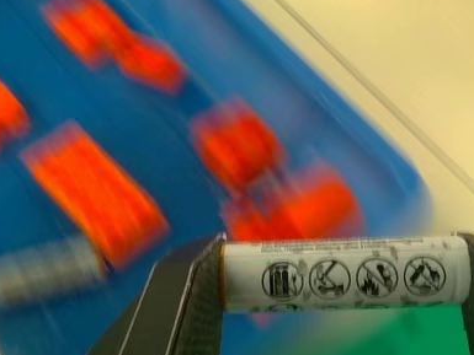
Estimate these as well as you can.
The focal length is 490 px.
Input: If you listed the objects in the order a Hebrew reader scans a line, which comes last, the orange brick at column 115, row 213 or the small silver-grey cylindrical battery at column 35, row 274? Answer in JSON.
Output: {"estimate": "the small silver-grey cylindrical battery"}
Input: If the two vertical halves of the frame changed places, would the small silver-grey cylindrical battery at column 35, row 274 be found to the right of the centre line? Answer in JSON.
Output: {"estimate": "yes"}
Input: Sorting the image centre and the orange brick at column 115, row 213 by x ascending, which comes first, the centre or the object? Answer in JSON.
Output: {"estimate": "the object"}
